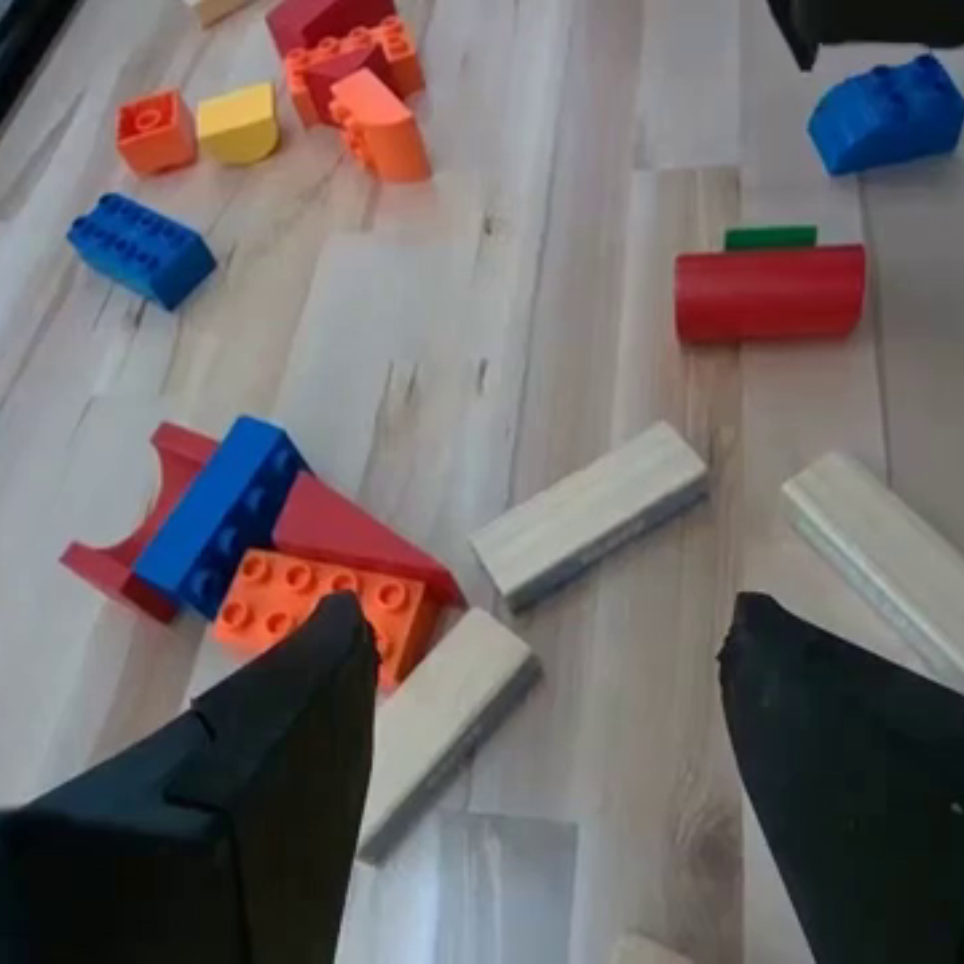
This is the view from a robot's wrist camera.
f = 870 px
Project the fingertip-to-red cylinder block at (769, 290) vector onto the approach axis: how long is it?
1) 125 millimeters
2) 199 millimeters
2
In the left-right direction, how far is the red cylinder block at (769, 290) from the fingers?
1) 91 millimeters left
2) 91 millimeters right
2
